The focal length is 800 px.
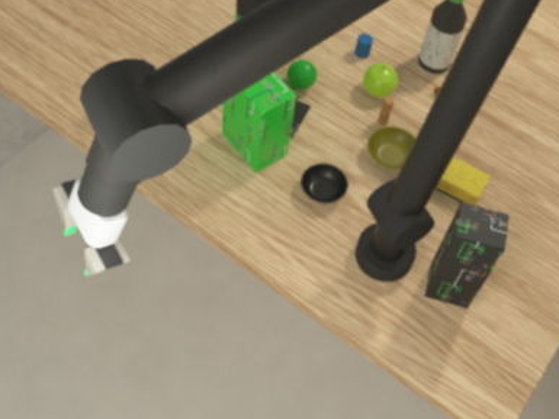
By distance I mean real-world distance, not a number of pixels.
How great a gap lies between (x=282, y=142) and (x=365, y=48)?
0.992 ft

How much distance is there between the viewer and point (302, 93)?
1503mm

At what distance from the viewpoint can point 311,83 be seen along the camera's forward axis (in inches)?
58.16

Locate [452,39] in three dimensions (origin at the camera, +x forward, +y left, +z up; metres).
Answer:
(1.478, -0.324, 0.319)

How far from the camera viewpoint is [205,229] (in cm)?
133.1

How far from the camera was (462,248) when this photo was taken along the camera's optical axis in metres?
1.153

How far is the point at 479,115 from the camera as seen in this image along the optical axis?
4.957 feet

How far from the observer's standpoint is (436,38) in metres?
1.483

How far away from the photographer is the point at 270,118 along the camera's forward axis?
1285 mm

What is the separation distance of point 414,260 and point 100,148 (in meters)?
0.701

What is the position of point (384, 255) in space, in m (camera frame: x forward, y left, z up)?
(1.274, -0.166, -0.073)

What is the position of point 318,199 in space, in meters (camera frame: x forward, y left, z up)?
(1.374, -0.068, 0.018)

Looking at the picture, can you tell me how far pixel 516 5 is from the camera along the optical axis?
0.840 m

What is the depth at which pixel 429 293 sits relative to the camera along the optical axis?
4.212ft

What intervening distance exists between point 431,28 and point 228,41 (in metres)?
0.878
